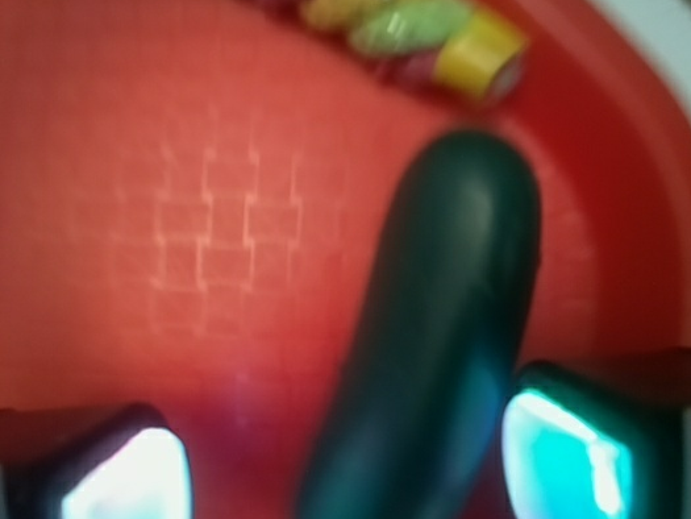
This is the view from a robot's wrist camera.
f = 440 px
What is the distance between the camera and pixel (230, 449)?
Looks like 7.8 centimetres.

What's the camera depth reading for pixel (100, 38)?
8.3 centimetres.

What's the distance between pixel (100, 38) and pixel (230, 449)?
That's roughly 8.3 centimetres.

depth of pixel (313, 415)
It's about 7.9 centimetres away.

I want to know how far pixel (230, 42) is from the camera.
I'd say 8.4 centimetres.

